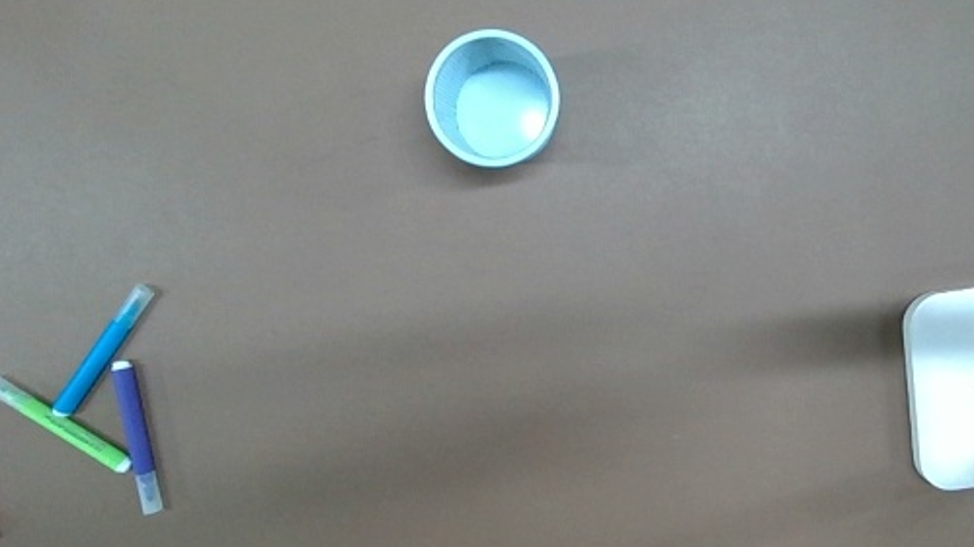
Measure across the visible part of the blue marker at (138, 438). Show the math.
Real size: about 13.4 cm
Endpoints: (121, 360), (155, 513)
Size in the image = sqrt((155 - 121)^2 + (513 - 360)^2) = 157 px
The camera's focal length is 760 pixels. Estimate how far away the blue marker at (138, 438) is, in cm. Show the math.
Depth = focal length * real size / size in the image = 760 * 13.4 / 157 = 64.9 cm
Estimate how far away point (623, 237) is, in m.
0.619
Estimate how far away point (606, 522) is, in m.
0.653
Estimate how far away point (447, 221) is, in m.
0.616
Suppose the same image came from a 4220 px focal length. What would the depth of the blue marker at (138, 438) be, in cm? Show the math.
Depth = focal length * real size / size in the image = 4220 * 13.4 / 157 = 360.2 cm
